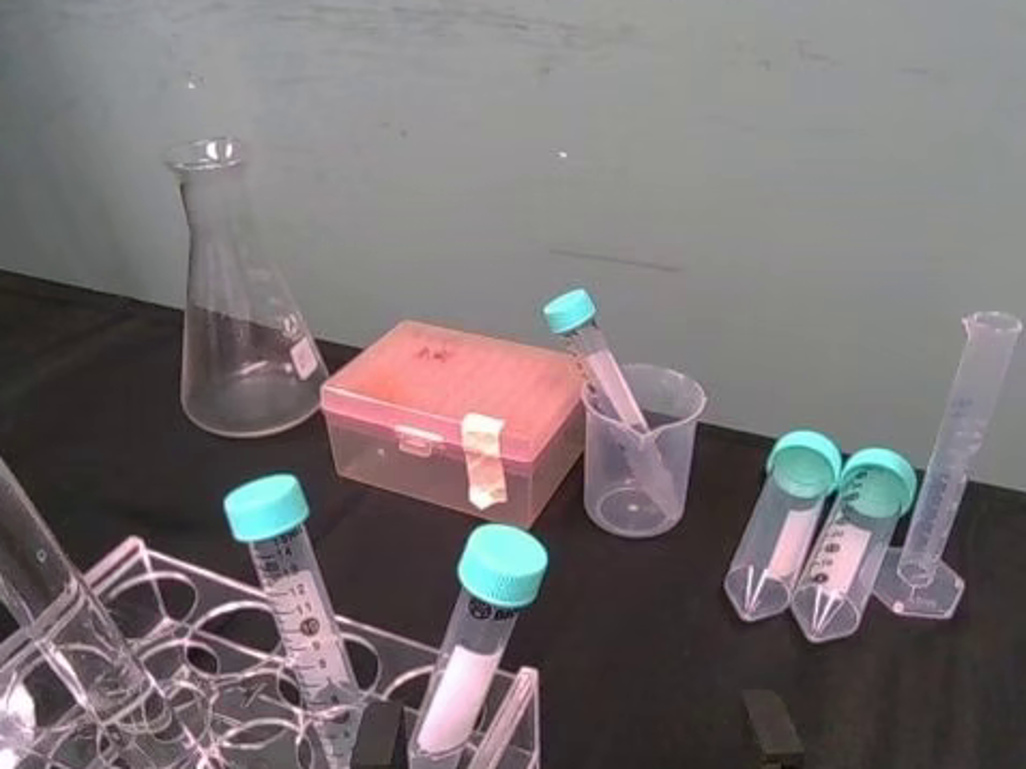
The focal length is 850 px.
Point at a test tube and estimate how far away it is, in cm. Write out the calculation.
Position in the image: (803, 458)
Edge pixels: (752, 515), (812, 537)
Size in pixels = sqrt((812 - 752)^2 + (537 - 515)^2) = 64 px
Actual size ≈ 2.9 cm
Depth = focal length * actual size / size in pixels = 850 * 2.9 / 64 = 38.5 cm
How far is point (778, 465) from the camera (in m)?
0.426
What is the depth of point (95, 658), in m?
0.250
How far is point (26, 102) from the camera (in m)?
0.950
